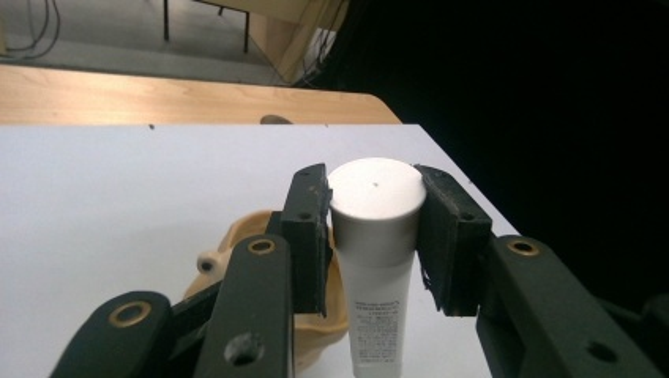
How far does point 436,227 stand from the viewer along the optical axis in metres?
0.088

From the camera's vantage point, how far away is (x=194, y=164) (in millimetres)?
288

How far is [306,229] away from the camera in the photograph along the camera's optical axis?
77 millimetres

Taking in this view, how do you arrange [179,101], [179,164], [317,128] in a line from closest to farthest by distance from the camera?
[179,164]
[179,101]
[317,128]

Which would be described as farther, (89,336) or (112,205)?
(112,205)

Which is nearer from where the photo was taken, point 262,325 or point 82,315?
point 262,325

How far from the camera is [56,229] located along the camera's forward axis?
20.5cm

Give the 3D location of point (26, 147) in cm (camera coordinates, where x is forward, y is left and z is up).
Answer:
(23.1, 21.0, 2.8)

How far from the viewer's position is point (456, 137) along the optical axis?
37.04 inches

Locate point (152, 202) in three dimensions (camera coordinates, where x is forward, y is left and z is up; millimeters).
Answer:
(246, 132, -10)

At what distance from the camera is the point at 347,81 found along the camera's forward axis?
4.461 feet

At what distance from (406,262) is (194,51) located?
1.874 metres

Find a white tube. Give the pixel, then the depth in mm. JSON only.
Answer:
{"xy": [373, 237], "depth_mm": 96}

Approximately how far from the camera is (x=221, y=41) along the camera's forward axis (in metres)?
1.872

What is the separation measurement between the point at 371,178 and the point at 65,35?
1751 millimetres

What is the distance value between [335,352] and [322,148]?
221mm

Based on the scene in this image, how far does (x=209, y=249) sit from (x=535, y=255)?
0.714 ft

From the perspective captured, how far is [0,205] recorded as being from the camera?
0.657 feet
